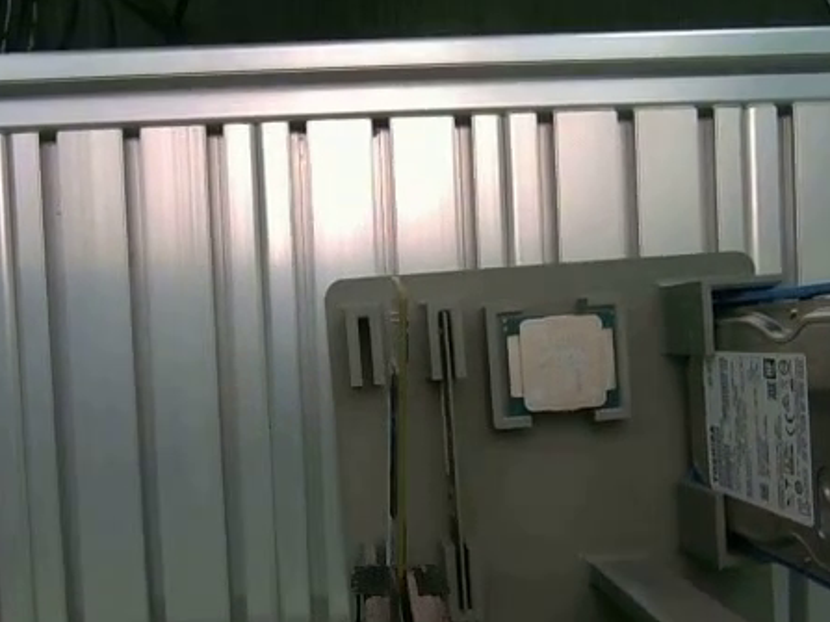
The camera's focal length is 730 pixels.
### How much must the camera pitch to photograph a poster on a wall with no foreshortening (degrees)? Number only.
84

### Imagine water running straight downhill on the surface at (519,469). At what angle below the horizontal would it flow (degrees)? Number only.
1

